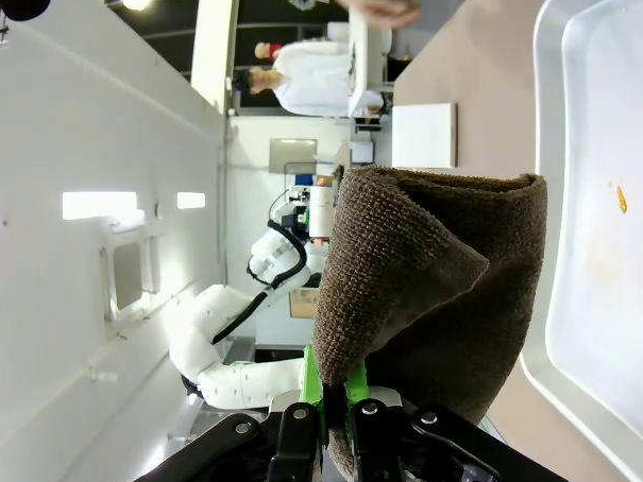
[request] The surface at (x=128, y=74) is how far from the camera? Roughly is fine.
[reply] 2.7 metres
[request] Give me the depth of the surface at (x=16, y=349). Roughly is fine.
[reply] 1.5 metres
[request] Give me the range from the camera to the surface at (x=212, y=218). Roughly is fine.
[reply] 5.3 metres
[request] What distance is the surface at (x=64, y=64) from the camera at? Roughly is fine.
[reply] 1.8 metres
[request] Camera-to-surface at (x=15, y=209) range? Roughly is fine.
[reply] 1.6 metres
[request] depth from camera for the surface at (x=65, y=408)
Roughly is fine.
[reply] 1.8 metres
